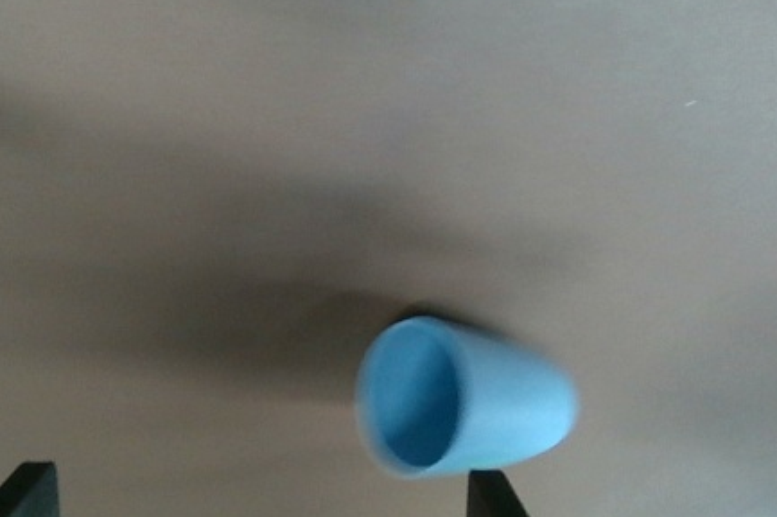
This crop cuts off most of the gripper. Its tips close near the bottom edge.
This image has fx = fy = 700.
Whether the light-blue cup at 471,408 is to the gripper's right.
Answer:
yes
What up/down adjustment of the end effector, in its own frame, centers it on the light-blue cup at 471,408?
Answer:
down: 25 mm
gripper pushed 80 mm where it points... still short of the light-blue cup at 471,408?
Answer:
yes
